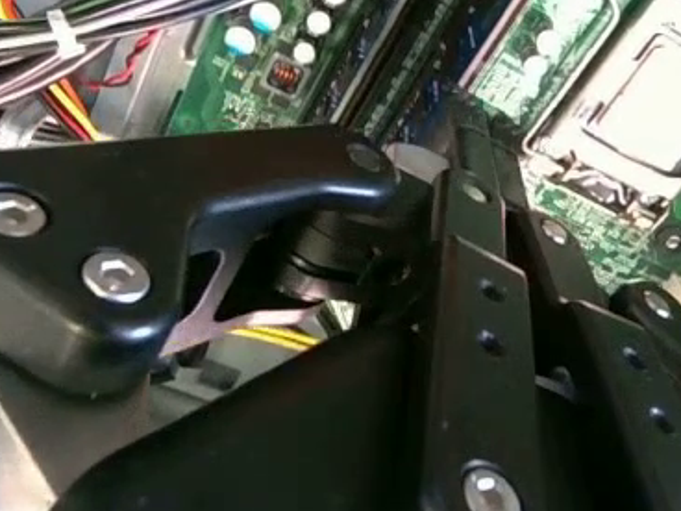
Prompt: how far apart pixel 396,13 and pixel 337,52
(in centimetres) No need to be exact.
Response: 2 cm

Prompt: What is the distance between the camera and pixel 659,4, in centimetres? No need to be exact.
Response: 18 cm

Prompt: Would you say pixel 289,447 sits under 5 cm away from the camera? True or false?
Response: false

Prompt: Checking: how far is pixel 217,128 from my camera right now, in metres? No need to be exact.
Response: 0.21 m

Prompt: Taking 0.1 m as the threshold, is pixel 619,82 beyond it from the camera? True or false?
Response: true

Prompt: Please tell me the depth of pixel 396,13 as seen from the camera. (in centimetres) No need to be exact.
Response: 17 cm

